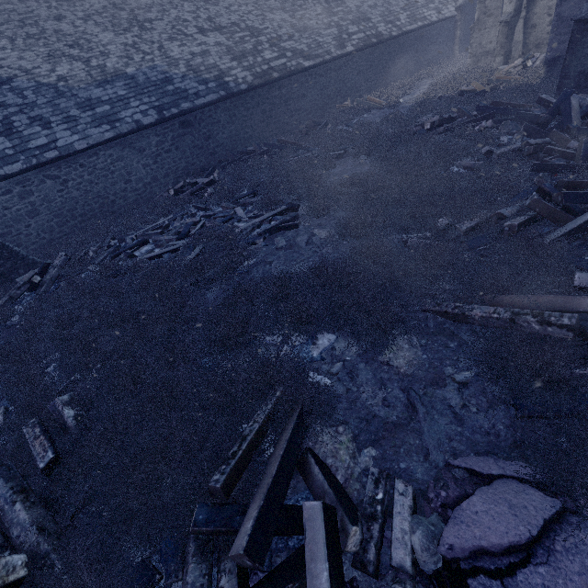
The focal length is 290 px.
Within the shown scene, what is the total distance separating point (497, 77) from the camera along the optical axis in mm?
12000

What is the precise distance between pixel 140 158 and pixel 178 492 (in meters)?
13.1

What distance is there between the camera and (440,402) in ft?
10.1

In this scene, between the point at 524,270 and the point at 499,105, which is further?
the point at 499,105

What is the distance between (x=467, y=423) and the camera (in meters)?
2.88

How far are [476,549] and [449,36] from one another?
31182mm

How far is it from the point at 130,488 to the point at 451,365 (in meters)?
3.65

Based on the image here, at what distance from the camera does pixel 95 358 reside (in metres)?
4.84

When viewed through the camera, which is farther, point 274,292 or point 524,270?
point 274,292

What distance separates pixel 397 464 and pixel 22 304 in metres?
9.68

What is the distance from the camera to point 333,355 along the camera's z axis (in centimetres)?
392

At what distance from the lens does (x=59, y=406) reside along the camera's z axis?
156 inches

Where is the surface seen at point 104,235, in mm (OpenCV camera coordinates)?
(-6841, -2104, 10602)

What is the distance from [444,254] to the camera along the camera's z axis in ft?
14.8

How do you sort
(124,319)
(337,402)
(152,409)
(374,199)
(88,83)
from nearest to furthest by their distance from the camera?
(337,402) → (152,409) → (124,319) → (374,199) → (88,83)

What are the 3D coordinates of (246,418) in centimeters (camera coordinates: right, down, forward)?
(-53, 138, 327)

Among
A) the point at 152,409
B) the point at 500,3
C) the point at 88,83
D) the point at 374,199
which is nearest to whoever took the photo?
the point at 152,409

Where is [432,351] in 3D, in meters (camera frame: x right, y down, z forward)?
(1.67, 0.70, 3.56)

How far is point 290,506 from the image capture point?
8.49 ft

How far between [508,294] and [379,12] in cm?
2395

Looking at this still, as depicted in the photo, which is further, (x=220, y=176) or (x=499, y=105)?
(x=220, y=176)

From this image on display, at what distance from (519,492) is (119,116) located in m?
15.2

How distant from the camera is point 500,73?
41.0 ft
